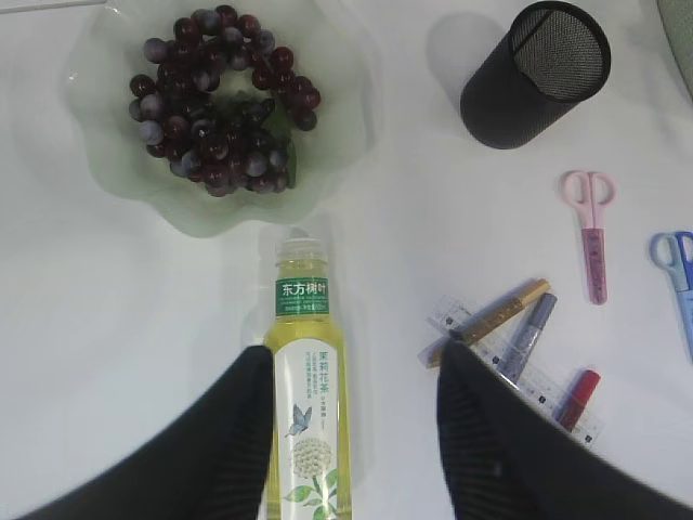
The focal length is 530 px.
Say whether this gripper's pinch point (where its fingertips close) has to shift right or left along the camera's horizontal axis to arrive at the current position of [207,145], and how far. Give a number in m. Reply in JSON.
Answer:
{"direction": "left", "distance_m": 0.101}

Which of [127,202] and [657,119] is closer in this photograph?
[127,202]

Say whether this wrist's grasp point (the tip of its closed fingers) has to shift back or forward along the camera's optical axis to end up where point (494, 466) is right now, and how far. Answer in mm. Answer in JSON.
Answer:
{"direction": "back", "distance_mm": 39}

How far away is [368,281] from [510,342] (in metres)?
0.132

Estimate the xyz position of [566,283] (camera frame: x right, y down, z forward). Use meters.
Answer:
(0.196, 0.037, 0.478)

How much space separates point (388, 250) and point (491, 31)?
0.782 feet

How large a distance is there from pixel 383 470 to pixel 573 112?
368 millimetres

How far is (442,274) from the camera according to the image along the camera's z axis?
18.16 inches

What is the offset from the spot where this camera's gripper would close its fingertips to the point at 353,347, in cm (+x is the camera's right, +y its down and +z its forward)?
(0.3, 5.5, 31.8)

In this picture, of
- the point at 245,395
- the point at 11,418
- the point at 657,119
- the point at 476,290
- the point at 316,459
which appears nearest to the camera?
the point at 245,395

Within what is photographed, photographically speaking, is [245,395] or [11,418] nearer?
[245,395]

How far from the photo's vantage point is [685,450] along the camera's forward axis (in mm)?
469

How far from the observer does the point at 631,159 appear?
51.2cm

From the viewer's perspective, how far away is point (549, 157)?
19.62 inches

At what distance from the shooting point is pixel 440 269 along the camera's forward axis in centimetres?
46.2

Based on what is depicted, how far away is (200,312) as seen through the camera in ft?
1.392

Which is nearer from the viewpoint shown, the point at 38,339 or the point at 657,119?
the point at 38,339

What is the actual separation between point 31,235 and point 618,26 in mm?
569

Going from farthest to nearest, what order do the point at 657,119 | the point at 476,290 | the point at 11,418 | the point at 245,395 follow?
1. the point at 657,119
2. the point at 476,290
3. the point at 11,418
4. the point at 245,395

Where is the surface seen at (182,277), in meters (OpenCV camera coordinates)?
(-0.132, 0.029, 0.427)

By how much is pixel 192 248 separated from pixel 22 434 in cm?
17.9

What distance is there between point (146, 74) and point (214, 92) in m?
0.054

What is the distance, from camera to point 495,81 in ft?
1.387

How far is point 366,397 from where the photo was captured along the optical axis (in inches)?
17.03

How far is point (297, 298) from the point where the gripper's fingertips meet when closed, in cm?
27.3

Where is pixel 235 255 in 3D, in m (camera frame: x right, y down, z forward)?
(-0.092, 0.011, 0.436)

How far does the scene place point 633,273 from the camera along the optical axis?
0.490 meters
